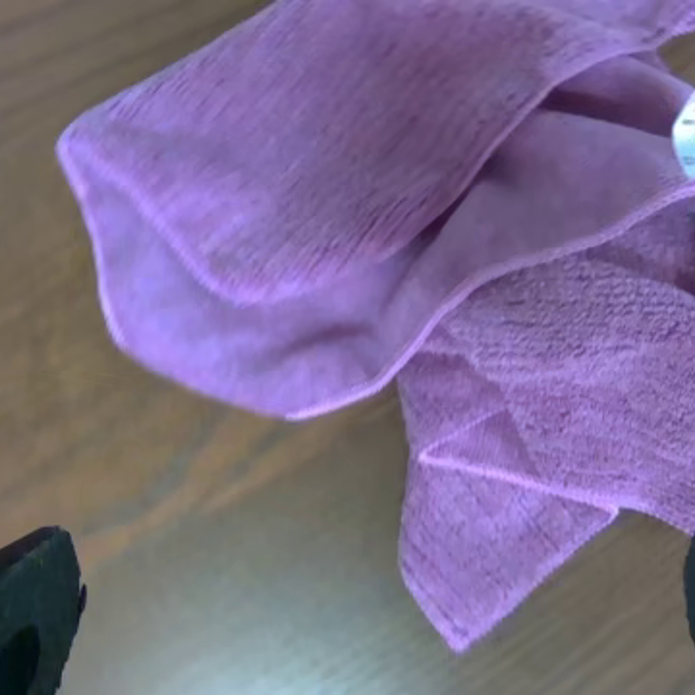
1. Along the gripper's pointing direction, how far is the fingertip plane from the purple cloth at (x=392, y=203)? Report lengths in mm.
The forward offset of the purple cloth at (x=392, y=203) from the gripper's fingertips along the gripper's axis is 174 millimetres.
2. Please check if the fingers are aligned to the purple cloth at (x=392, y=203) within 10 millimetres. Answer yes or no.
no
